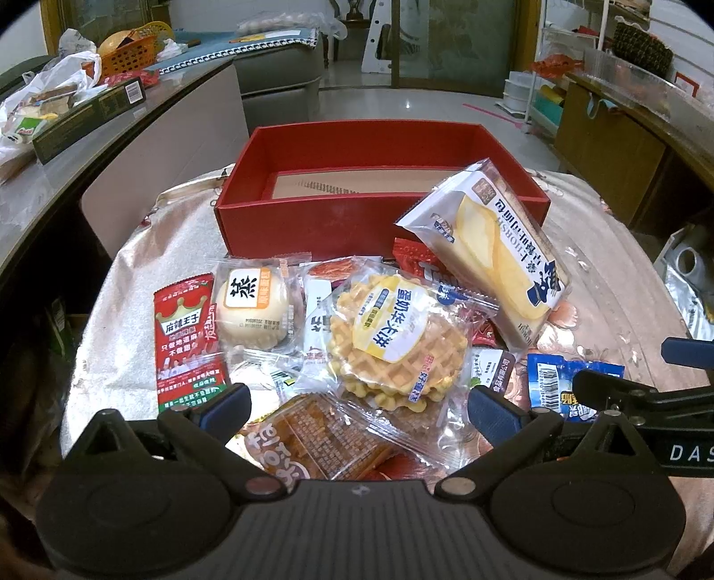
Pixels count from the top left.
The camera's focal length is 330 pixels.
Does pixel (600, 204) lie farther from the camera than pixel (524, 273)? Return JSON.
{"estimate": true}
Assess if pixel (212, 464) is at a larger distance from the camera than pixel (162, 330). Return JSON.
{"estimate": false}
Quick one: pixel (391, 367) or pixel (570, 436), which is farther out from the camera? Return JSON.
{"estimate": "pixel (391, 367)"}
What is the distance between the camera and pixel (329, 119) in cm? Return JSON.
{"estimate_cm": 121.7}
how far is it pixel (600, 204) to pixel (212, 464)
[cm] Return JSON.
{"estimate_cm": 52.7}
